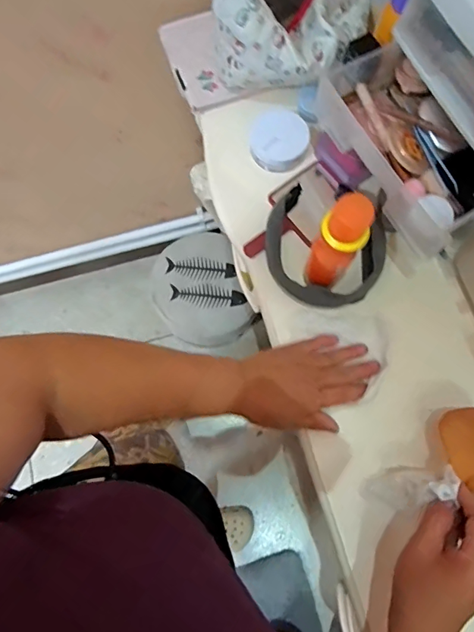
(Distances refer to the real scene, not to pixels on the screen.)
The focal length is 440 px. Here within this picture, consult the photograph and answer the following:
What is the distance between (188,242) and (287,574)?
2.875 ft

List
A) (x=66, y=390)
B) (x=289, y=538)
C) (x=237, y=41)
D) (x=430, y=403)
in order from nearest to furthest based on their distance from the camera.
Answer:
(x=66, y=390)
(x=237, y=41)
(x=430, y=403)
(x=289, y=538)

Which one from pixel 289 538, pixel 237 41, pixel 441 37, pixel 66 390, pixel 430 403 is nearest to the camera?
pixel 66 390

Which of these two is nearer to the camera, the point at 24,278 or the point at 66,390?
the point at 66,390

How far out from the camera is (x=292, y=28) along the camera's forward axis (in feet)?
1.783

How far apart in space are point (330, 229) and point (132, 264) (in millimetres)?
1038

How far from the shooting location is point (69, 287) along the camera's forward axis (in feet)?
4.310

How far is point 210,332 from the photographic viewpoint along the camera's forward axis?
3.644 ft

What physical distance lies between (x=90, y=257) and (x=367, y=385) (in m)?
0.970

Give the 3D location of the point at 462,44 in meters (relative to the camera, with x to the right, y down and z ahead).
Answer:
(0.211, -0.255, 0.384)

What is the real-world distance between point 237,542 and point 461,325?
87.5cm

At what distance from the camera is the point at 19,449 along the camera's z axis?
315mm

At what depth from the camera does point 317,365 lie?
0.486m

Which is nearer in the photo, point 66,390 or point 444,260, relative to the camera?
point 66,390

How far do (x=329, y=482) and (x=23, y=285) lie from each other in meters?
1.081

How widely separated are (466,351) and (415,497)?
182mm

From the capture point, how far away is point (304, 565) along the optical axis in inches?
45.64

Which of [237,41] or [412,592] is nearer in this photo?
[412,592]

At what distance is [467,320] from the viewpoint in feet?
1.660

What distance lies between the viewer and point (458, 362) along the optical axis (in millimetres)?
521

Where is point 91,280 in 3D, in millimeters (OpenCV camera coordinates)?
(-434, -108, 1324)

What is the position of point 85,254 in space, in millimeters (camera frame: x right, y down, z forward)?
(-418, -173, 1219)

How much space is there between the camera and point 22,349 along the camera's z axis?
1.053ft
